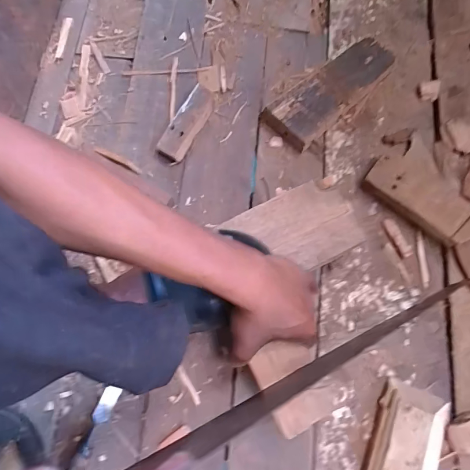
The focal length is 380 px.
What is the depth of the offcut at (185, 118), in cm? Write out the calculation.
Edge pixels: (208, 90), (166, 157)
Physical size: about 12.2 cm
Size in the image = sqrt((208 - 166)^2 + (157 - 90)^2) = 79 px
Distance = focal length * physical size / size in the image = 380 * 12.2 / 79 = 58.7 cm
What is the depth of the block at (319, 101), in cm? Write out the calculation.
Edge pixels: (277, 134), (385, 47)
Physical size: about 21.8 cm
Size in the image = sqrt((385 - 277)^2 + (134 - 47)^2) = 139 px
Distance = focal length * physical size / size in the image = 380 * 21.8 / 139 = 59.6 cm
